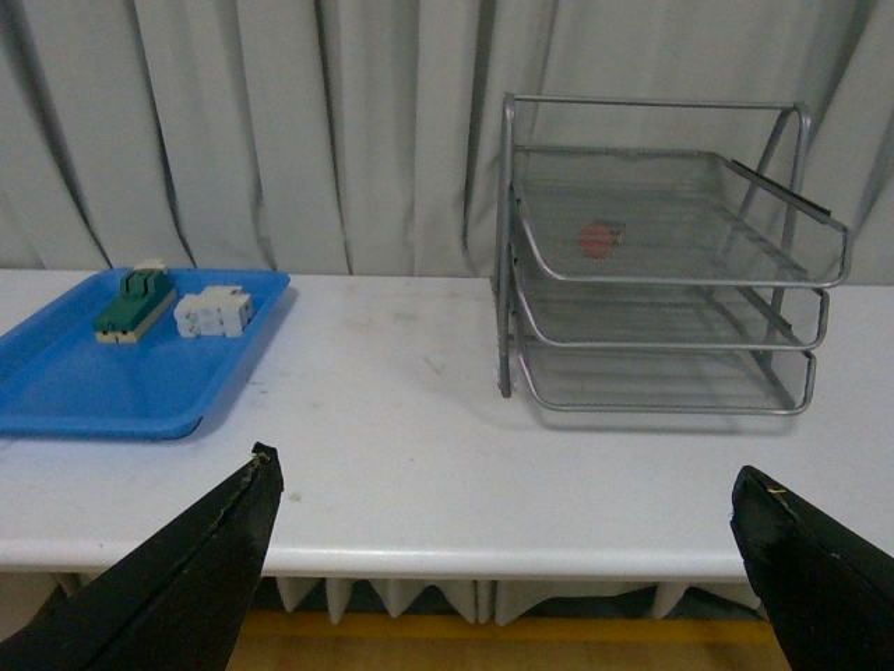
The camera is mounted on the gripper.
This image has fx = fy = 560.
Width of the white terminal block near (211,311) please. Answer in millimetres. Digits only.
84
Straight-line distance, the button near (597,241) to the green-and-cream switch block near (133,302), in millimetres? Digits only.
548
